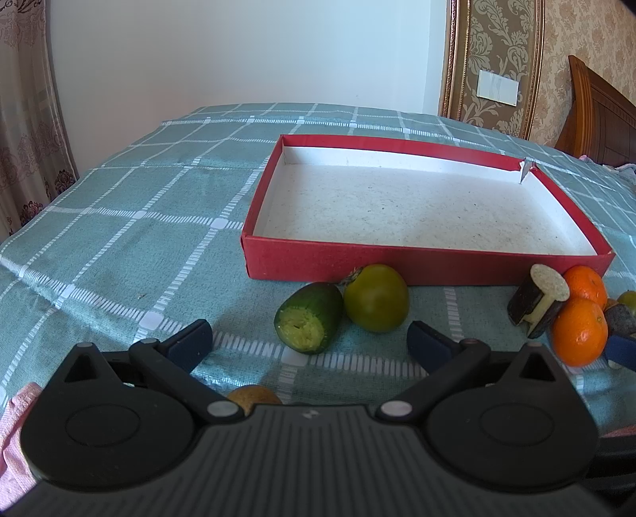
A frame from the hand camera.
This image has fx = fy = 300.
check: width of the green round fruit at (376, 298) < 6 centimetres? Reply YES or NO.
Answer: YES
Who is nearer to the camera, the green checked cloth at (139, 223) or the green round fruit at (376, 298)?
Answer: the green round fruit
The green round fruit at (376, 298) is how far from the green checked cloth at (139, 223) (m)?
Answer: 0.215 metres
